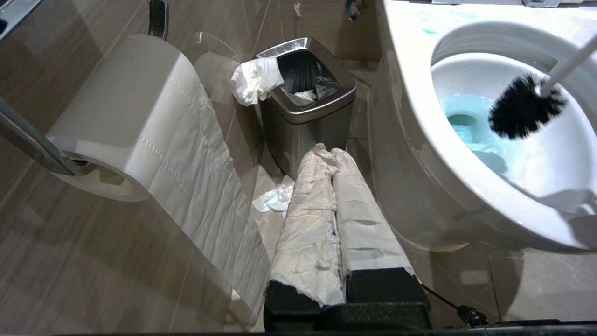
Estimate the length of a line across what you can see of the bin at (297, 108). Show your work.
Physical size: about 22.8 cm
Edges: (261, 116), (354, 96)
Size in the image = sqrt((354 - 261)^2 + (116 - 96)^2) = 95 px
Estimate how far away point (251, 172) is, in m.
0.84
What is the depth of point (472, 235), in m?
0.47
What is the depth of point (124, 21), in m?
0.30
